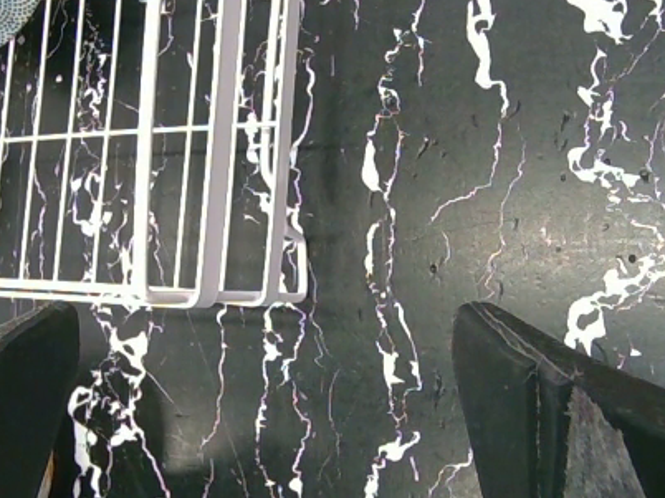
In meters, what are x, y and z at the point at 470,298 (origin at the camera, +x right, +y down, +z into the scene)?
(0.065, 0.023, 0.310)

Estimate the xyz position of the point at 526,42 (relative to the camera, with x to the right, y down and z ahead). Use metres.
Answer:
(0.091, -0.098, 0.309)

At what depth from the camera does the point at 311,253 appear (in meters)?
0.341

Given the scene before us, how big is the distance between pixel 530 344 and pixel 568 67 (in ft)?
0.741

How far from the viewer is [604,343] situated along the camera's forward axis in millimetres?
288

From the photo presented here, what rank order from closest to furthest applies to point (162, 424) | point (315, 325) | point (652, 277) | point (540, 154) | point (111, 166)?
point (652, 277), point (540, 154), point (315, 325), point (162, 424), point (111, 166)

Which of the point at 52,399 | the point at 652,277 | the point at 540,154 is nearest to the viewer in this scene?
the point at 52,399

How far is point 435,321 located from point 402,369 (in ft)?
0.094

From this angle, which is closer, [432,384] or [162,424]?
[432,384]

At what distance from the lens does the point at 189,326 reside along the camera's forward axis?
364 mm

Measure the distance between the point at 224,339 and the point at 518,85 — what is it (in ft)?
0.654

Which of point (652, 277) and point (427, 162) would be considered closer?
point (652, 277)

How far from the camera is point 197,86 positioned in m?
0.374

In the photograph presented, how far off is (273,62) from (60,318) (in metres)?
0.227

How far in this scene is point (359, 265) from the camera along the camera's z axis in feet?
1.085

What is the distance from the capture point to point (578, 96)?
29.9 cm

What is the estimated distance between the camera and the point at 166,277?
0.372m

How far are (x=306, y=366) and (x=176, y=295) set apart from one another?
0.388 ft

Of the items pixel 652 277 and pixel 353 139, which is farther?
pixel 353 139

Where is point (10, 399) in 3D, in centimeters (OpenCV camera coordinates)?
(-5.5, 2.6, 10.9)

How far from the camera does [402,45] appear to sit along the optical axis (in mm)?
331

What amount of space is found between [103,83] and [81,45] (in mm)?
34

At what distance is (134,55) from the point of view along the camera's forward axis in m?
0.393
